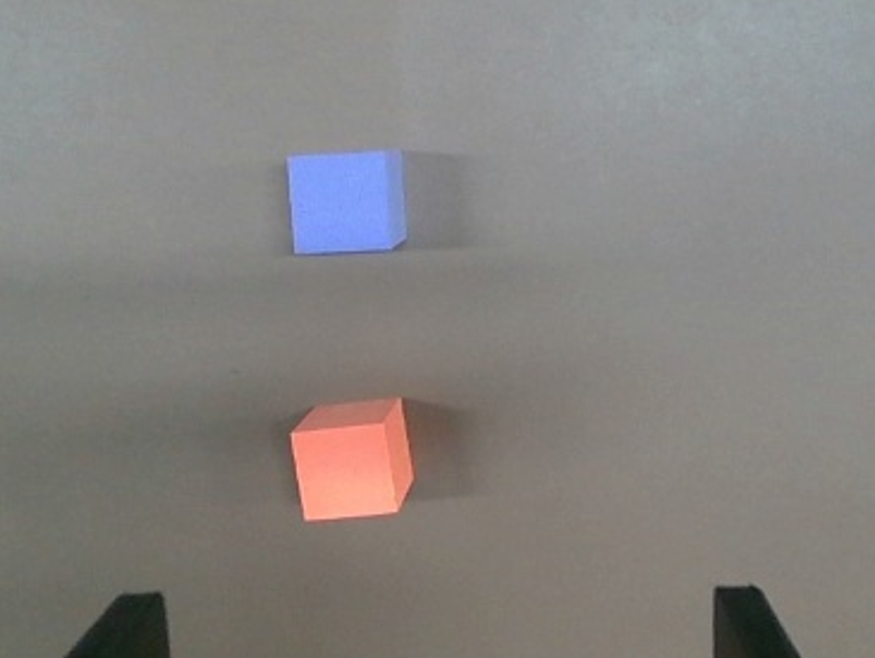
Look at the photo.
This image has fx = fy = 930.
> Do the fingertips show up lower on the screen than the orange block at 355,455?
yes
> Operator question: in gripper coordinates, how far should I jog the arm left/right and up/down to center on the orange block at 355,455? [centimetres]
7.9 cm left, 10.8 cm down
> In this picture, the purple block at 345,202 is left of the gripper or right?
left
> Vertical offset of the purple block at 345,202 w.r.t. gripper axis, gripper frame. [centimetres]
5.3 cm up
